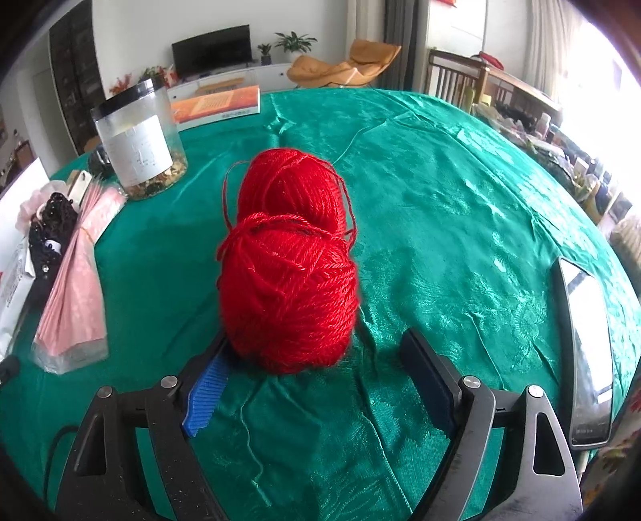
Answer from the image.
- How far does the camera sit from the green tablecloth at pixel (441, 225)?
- Roughly 16.9 cm.
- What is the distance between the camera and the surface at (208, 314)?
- Roughly 12.5 cm.
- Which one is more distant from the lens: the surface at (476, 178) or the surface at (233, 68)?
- The surface at (233, 68).
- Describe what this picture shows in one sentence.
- A black gripper reaches toward a bundle of red yarn on a table covered in shiny green cloth, with a jar, a phone and other items around it and a living room behind.
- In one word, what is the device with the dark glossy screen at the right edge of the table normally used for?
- Communication
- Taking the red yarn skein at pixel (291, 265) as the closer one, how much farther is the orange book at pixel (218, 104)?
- Roughly 25.4 cm.
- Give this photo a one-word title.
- Yarn
